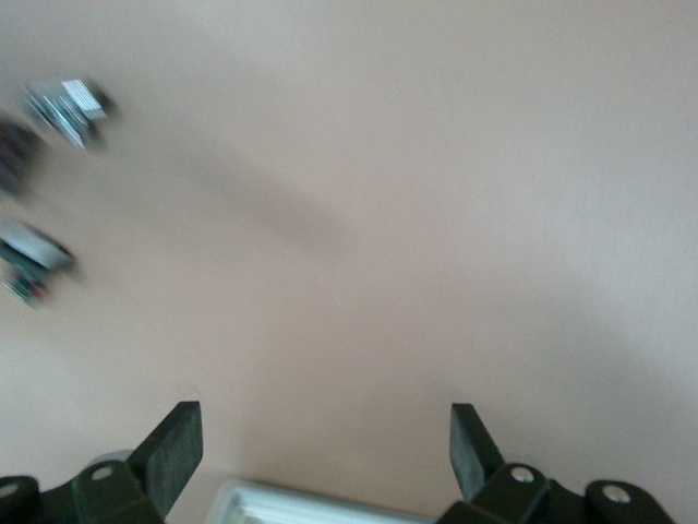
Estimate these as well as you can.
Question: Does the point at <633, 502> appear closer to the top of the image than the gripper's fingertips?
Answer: no

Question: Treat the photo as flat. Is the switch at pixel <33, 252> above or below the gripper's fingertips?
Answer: above

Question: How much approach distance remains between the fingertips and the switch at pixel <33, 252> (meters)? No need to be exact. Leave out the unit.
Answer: 0.19

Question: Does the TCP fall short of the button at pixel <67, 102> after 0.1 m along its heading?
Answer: yes

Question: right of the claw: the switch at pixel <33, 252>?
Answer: no

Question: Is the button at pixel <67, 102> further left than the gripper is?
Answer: yes

